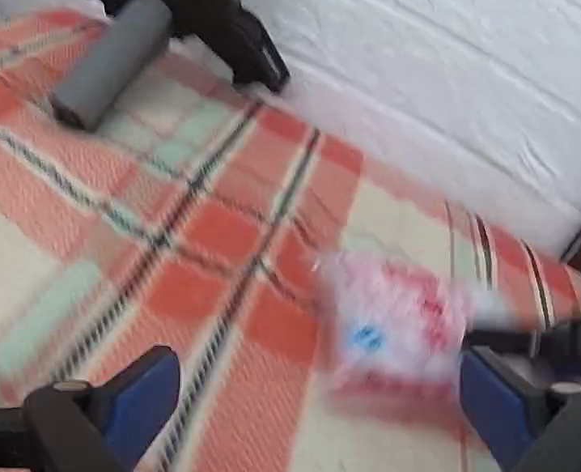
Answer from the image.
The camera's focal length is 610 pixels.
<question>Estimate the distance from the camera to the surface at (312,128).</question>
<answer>47.4 cm</answer>
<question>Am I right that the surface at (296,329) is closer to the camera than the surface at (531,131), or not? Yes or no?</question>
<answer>yes</answer>
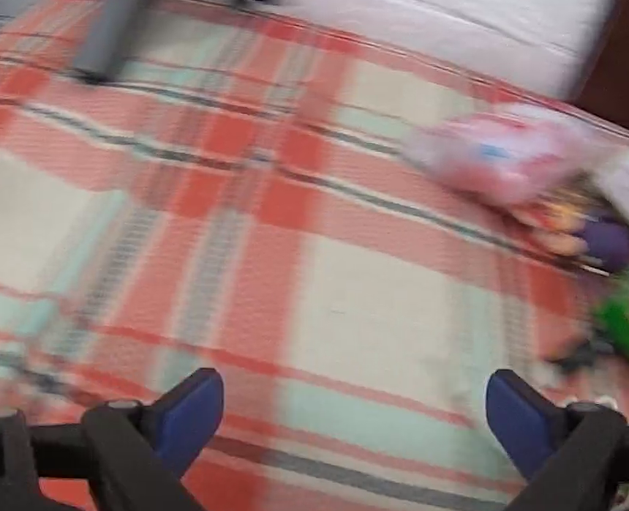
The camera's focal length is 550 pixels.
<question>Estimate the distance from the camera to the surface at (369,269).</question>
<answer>26.8 cm</answer>
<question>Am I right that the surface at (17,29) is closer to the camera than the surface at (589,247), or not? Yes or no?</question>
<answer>no</answer>
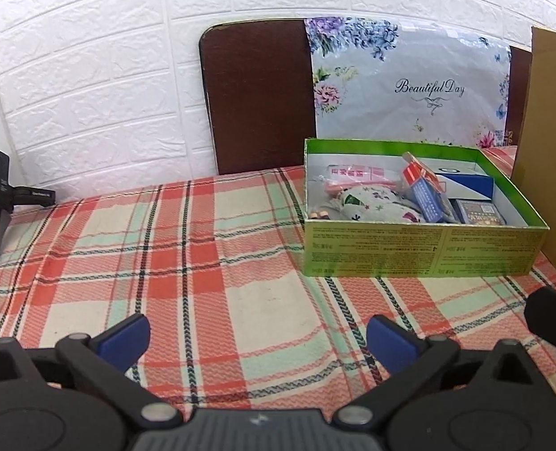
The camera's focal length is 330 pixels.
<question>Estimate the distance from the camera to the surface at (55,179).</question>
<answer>50.8 cm</answer>
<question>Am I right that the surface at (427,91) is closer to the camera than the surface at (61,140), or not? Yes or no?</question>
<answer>no</answer>
